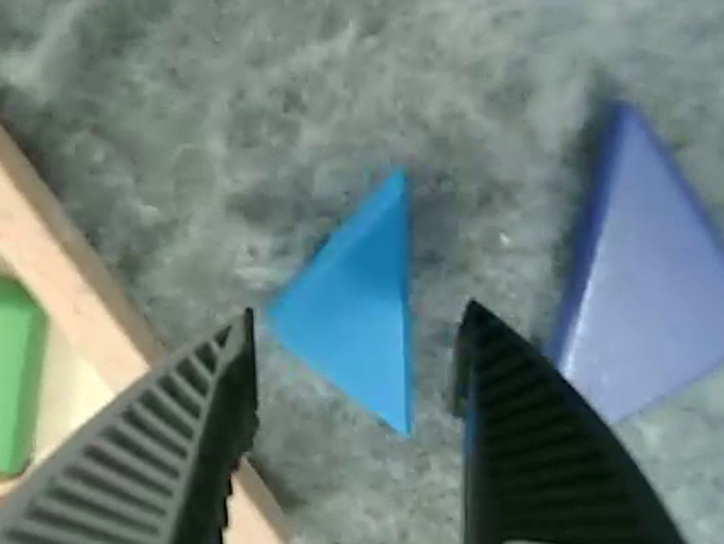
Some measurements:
The light blue triangle @ (362, 288) or pixel (341, 442): which one is farther away from the camera? Pixel (341, 442), by depth.
Estimate how far from the lens the tray @ (12, 202) is. Use mm. That's 123 millimetres.
If you measured straight from the light blue triangle @ (362, 288) to the tray @ (12, 202) with a ruler, what would you get in mm? Close to 58 millimetres.
I need to know which of pixel (190, 515) and pixel (302, 281) is farther from the camera. Pixel (302, 281) is further.
